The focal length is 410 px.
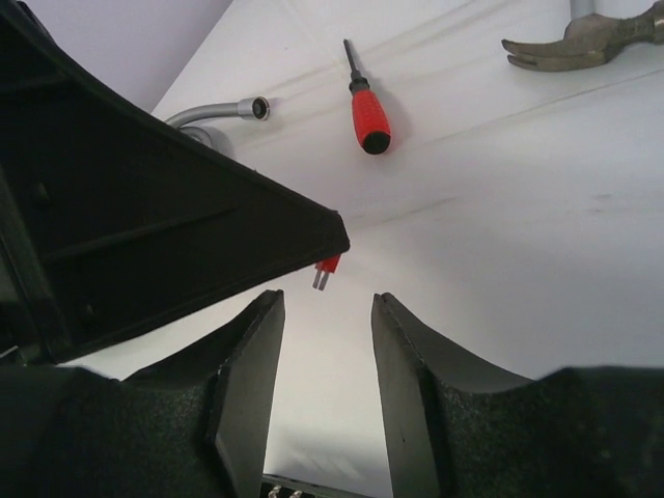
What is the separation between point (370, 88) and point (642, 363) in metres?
0.258

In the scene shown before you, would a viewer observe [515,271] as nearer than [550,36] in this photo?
Yes

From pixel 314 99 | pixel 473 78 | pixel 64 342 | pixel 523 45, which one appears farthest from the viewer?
pixel 314 99

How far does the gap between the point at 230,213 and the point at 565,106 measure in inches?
7.82

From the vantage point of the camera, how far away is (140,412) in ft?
0.151

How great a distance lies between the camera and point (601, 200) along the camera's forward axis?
0.609 ft

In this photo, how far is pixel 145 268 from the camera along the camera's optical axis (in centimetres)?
10.0

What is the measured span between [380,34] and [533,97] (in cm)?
17.0

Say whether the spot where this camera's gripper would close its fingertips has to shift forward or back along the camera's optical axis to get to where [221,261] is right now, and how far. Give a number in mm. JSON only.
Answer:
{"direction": "back", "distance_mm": 40}

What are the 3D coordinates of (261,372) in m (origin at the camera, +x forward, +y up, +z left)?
(0.110, -0.033, 0.020)

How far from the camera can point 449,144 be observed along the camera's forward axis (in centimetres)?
25.1

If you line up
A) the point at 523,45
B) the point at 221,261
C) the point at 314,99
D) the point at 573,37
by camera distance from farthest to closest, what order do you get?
the point at 314,99 > the point at 523,45 > the point at 573,37 > the point at 221,261

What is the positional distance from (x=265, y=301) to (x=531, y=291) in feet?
0.410

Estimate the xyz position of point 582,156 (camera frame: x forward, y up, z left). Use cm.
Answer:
(20.0, 4.7, -12.2)

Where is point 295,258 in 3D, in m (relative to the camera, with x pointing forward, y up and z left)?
(0.118, -0.002, 0.011)

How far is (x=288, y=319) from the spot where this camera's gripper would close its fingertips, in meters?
0.118

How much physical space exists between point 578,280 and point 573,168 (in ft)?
0.196

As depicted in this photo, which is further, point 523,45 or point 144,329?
point 523,45

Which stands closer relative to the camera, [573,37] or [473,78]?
[573,37]

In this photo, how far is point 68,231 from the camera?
94mm

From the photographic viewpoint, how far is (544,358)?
0.170m

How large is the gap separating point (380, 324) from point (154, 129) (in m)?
0.075

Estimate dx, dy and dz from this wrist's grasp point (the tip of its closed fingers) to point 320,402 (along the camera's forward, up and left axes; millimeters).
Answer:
(72, -64, 3)

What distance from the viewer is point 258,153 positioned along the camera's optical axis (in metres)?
0.377

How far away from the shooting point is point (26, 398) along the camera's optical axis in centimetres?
3.3

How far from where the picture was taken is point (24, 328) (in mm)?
84

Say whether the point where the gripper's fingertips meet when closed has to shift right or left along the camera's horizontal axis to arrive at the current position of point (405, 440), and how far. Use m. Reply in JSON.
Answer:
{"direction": "right", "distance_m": 0.018}
